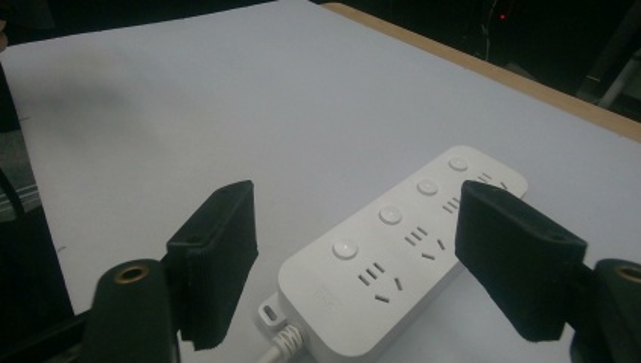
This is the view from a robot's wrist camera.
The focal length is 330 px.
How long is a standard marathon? About 42.2 kilometres
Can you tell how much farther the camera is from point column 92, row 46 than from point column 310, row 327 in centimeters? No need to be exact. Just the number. 30
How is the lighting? Dim and rather flat
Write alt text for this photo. A white power strip lies on a pale tabletop between two dark gripper fingers.
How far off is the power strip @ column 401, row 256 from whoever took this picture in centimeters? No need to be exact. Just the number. 20
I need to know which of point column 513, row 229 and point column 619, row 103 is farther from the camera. point column 619, row 103
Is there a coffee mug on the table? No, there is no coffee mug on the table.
